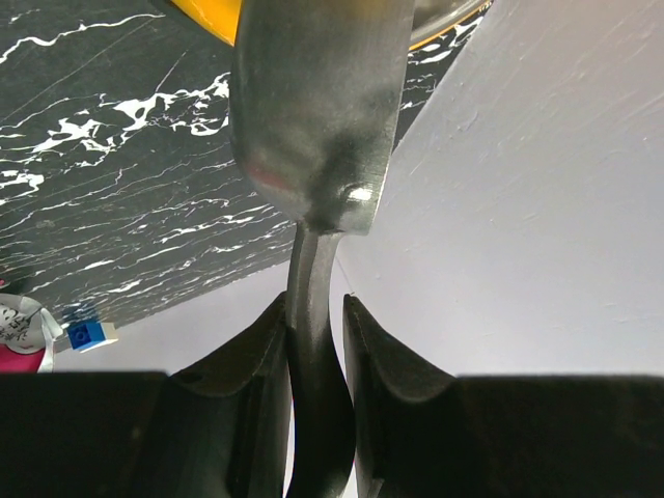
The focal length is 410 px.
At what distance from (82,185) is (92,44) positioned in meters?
0.12

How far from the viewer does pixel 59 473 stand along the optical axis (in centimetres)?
2.9

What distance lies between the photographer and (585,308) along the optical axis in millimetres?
313

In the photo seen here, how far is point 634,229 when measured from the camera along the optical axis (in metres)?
0.25

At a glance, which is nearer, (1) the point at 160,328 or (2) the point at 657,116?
(2) the point at 657,116

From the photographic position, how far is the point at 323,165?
3.77 inches

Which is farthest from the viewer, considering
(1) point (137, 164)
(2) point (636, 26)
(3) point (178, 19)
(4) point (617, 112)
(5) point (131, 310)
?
(5) point (131, 310)

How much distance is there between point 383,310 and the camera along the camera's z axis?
763mm

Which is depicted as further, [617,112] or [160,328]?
[160,328]

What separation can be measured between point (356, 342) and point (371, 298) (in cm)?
70.9

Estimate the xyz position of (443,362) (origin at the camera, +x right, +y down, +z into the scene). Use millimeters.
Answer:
(176, 163, 598)

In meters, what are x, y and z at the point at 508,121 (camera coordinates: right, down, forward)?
(0.141, -0.100, 0.309)

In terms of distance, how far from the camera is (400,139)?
0.45m

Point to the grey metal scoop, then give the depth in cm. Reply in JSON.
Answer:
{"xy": [316, 115], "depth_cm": 9.2}

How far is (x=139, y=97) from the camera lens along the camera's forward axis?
0.22 m

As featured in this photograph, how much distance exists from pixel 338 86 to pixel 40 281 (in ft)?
1.39

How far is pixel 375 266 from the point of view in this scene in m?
0.71

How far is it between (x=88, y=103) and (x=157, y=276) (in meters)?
0.38
